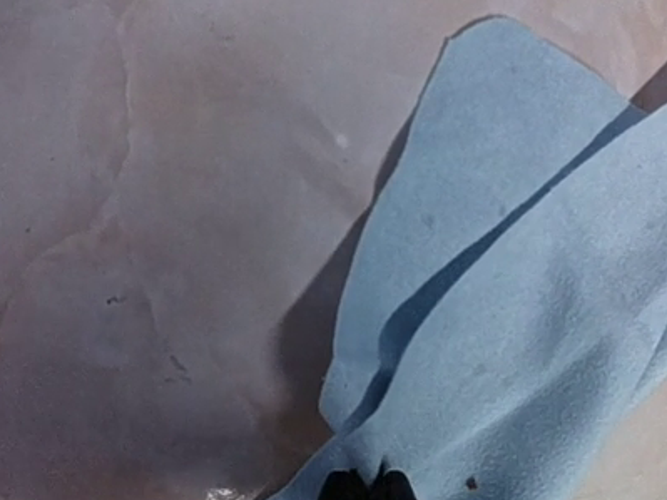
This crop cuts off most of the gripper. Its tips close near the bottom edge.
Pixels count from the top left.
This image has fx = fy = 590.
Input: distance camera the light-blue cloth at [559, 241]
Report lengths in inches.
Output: 4 inches
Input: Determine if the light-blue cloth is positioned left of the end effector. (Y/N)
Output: N
